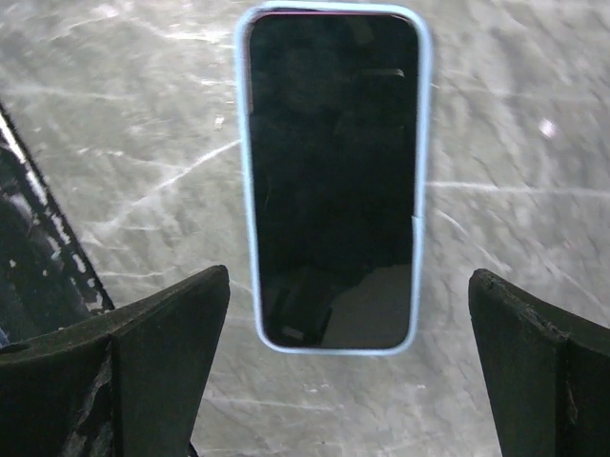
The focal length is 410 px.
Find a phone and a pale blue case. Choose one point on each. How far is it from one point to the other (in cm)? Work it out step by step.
Phone: at (332, 57), depth ≈ 16.6 cm
Pale blue case: at (245, 23), depth ≈ 16.3 cm
Offset across the image ≈ 3.7 cm
Depth offset = 16.6 − 16.3 = 0.3 cm
Straight-line distance = √(offset across the image² + depth offset²) = √(3.7² + 0.3²) = 3.7 cm
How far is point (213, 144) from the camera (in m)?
0.183
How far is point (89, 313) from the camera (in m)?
0.210
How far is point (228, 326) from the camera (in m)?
0.211
